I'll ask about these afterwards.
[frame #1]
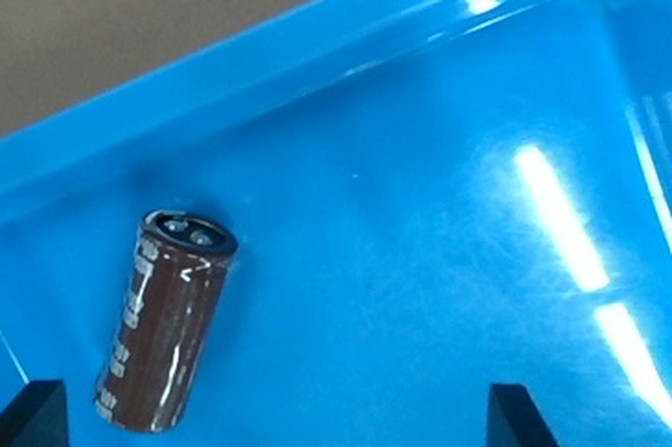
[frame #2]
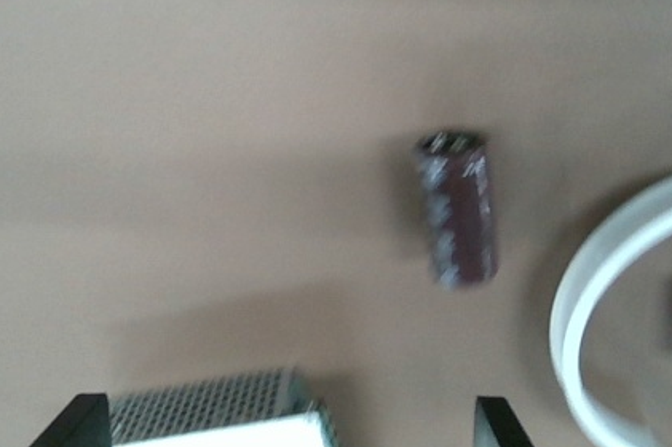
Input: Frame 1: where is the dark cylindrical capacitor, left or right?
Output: Left
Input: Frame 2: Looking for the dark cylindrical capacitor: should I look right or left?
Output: Right
